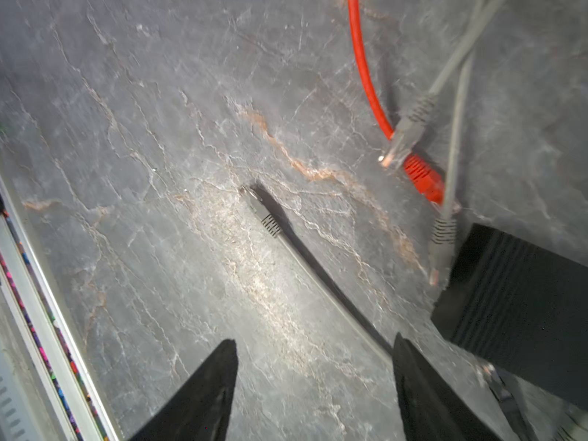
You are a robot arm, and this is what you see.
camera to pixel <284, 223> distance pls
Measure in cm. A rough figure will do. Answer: 19 centimeters
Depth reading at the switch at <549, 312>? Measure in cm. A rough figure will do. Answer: 12 centimeters
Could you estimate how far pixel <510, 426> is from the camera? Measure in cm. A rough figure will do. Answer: 15 centimeters
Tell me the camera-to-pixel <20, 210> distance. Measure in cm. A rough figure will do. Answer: 27 centimeters
